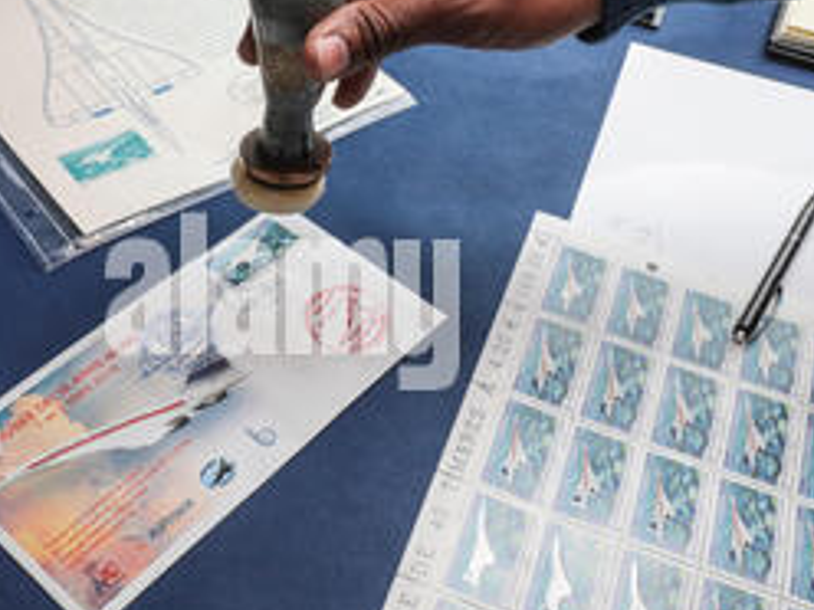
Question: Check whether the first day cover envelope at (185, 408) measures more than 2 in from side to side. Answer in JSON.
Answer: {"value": true}

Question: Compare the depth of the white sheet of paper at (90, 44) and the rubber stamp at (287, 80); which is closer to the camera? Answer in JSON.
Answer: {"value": "rubber stamp"}

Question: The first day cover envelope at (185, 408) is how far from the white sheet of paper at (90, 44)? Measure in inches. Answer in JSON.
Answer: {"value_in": 9.7}

